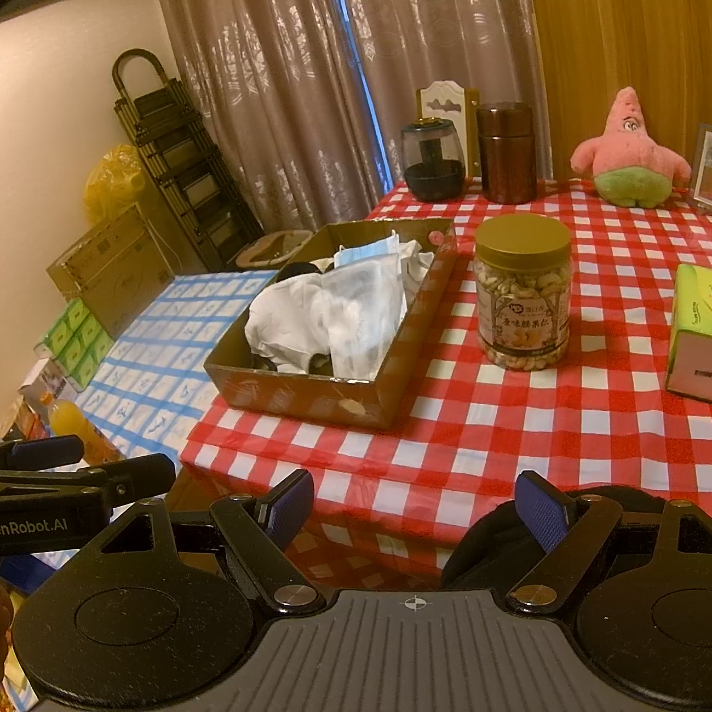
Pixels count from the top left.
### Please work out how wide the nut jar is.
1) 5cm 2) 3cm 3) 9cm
3) 9cm

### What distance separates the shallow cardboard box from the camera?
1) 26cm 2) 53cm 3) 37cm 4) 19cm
3) 37cm

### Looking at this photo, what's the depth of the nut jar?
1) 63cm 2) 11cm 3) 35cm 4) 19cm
3) 35cm

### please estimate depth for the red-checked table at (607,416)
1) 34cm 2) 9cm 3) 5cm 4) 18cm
1) 34cm

